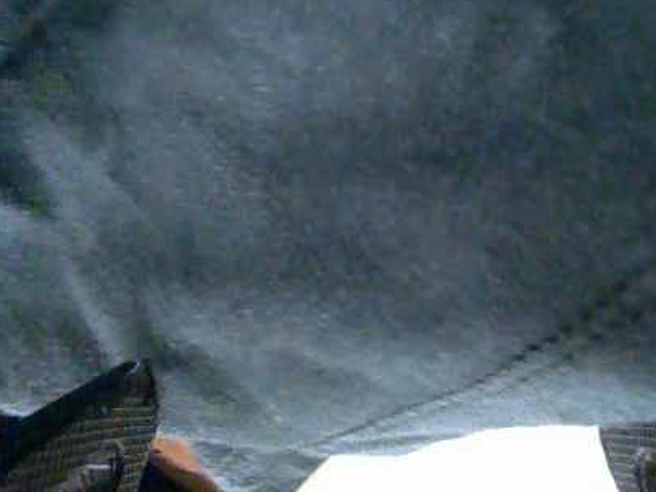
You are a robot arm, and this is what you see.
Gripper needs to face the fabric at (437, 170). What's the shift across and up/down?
0.9 centimeters to the right and 4.3 centimeters up.

